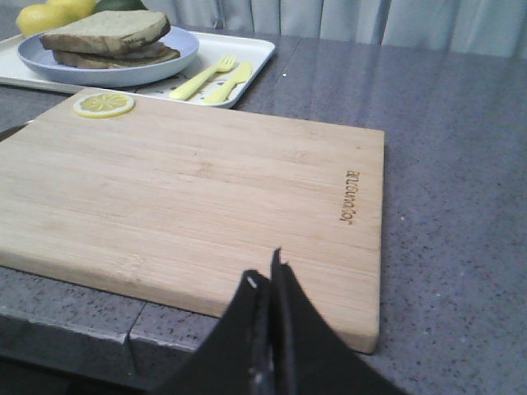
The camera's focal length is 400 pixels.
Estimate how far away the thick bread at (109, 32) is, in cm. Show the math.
Real span ≈ 15.7 cm
Opposite edges: (41, 34), (168, 31)
Span in pixels = sqrt((168 - 41)^2 + (34 - 31)^2) = 127 px
Depth = focal length * real span / span in pixels = 400 * 15.7 / 127 = 49.4 cm
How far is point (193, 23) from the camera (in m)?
0.77
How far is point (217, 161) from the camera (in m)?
0.34
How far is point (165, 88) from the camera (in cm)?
50.5
